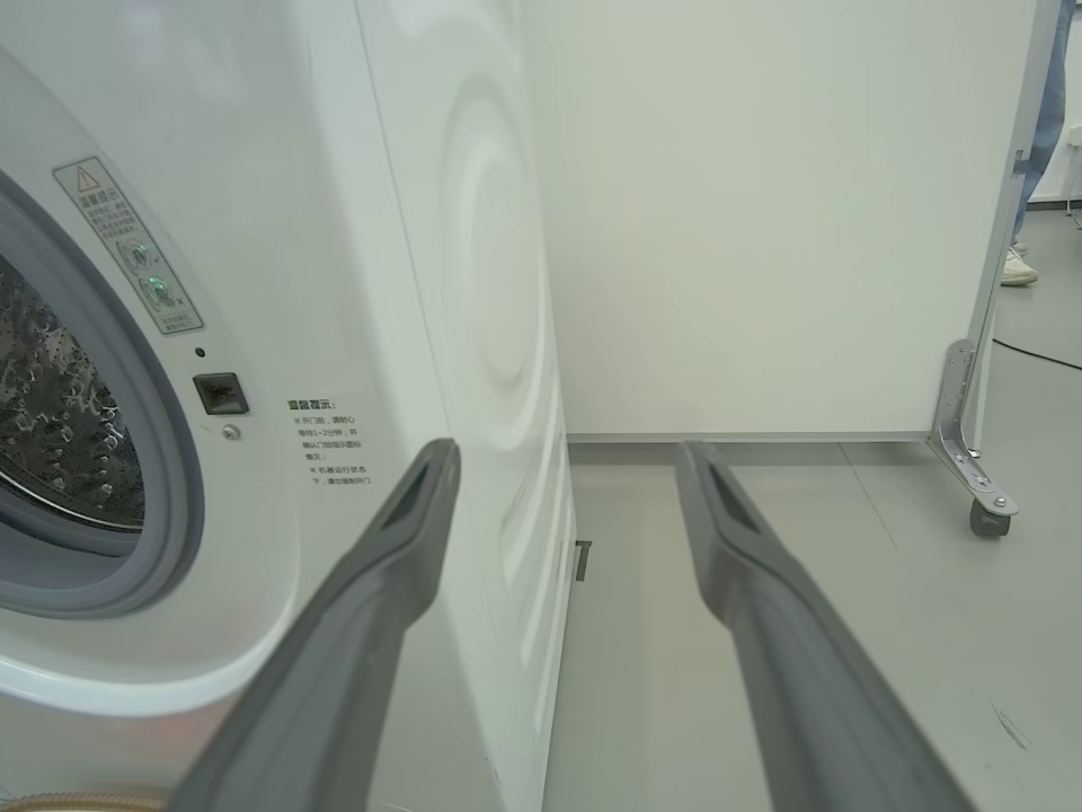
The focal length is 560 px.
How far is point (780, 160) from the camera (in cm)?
69.0
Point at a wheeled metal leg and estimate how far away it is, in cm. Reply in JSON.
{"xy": [993, 509], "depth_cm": 69.9}
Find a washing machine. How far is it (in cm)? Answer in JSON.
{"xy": [187, 294], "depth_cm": 22.9}
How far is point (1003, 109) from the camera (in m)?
0.630
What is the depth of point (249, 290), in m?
0.207
